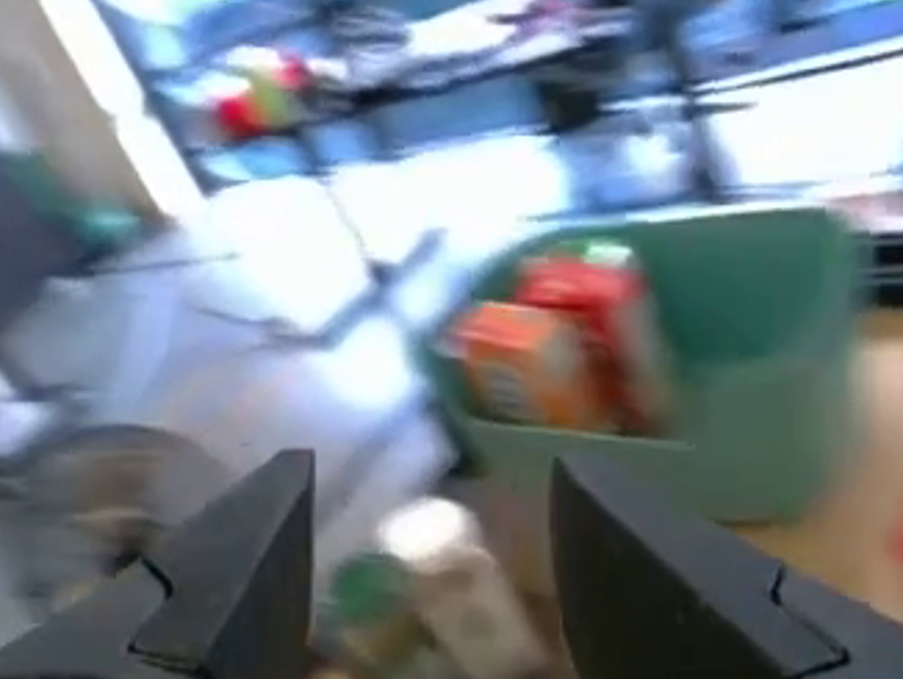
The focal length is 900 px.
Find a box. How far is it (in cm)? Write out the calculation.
Position in the image: (524, 364)
Edges: (474, 393), (582, 352)
Size in the image = sqrt((582 - 474)^2 + (393 - 352)^2) = 116 px
Physical size: about 8.1 cm
Depth = focal length * physical size / size in the image = 900 * 8.1 / 116 = 62.8 cm
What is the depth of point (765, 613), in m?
0.066
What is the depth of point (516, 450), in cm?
59.3
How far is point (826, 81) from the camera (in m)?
2.316
